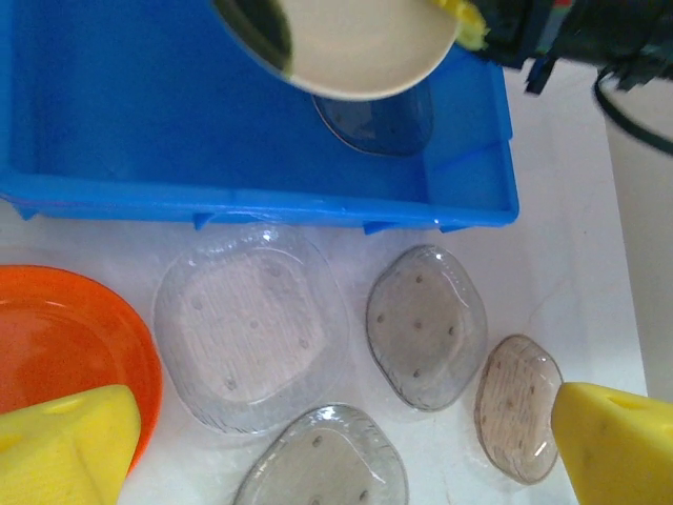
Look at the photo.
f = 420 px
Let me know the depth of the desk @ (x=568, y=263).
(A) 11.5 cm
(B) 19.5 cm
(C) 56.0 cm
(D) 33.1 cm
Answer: (C) 56.0 cm
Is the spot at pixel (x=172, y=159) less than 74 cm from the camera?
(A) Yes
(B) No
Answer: (A) Yes
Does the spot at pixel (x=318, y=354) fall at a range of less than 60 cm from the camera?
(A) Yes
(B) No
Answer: (A) Yes
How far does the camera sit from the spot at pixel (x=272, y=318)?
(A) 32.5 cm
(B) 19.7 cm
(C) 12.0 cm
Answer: (A) 32.5 cm
